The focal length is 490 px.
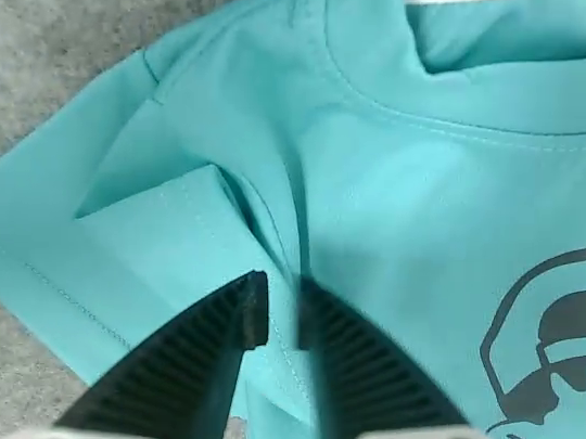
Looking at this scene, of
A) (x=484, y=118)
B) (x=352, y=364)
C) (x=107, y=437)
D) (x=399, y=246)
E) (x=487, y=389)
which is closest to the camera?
(x=107, y=437)

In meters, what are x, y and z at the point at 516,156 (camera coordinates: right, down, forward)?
(0.060, -0.017, 0.130)

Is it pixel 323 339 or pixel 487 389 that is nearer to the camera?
pixel 323 339

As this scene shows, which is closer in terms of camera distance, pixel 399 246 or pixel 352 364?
pixel 352 364

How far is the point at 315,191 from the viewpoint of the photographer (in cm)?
13.7

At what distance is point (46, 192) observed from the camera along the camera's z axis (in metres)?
0.148

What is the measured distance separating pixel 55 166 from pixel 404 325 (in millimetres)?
120

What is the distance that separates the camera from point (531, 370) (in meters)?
0.180

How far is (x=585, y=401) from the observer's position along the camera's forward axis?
190mm

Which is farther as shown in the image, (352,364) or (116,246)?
(116,246)

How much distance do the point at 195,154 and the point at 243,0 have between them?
0.138ft

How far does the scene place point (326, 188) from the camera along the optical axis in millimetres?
136

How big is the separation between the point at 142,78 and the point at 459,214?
0.097 meters

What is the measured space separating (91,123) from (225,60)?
4.5 centimetres

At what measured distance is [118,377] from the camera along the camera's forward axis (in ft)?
0.293

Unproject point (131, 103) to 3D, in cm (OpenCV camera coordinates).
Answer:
(-4.4, -3.2, 13.4)

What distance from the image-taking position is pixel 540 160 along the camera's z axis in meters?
0.130

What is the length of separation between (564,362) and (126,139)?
17.0 cm

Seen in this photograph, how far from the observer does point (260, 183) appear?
0.450 ft

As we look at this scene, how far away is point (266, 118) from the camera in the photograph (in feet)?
0.423

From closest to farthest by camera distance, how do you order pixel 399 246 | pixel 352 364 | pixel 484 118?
pixel 352 364 → pixel 484 118 → pixel 399 246

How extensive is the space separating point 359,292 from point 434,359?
44mm

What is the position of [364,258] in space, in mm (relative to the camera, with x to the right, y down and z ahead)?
(22, 12, 149)
